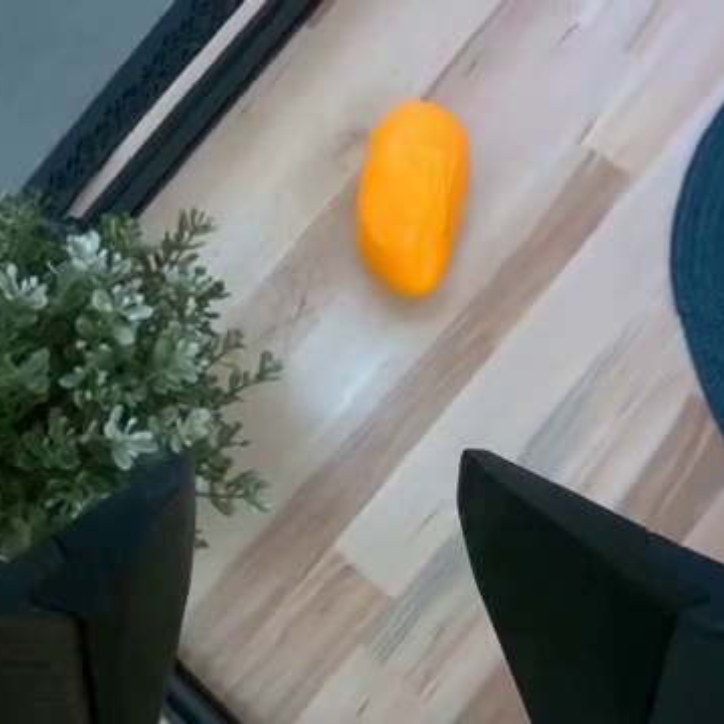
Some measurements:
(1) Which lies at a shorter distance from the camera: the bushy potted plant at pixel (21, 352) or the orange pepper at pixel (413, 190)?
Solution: Pretty sure it's the bushy potted plant.
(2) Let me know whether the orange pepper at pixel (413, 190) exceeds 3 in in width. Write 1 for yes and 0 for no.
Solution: 0
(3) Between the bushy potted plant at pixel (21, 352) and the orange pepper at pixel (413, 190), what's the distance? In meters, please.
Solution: That's roughly 0.224 m.
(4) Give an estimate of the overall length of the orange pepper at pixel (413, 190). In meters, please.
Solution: close to 0.107 m
